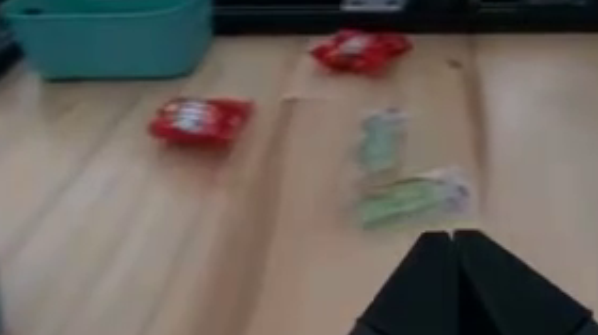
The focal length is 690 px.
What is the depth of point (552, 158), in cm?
43.2
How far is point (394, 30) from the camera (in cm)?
60.1
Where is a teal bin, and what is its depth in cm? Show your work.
Location: (133, 35)
Edge pixels: (11, 28), (210, 25)
Apparent size = sqrt((210 - 11)^2 + (28 - 25)^2) = 199 px
True size ≈ 15.0 cm
Distance = focal length * true size / apparent size = 690 * 15.0 / 199 = 52.0 cm
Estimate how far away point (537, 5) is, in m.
0.592
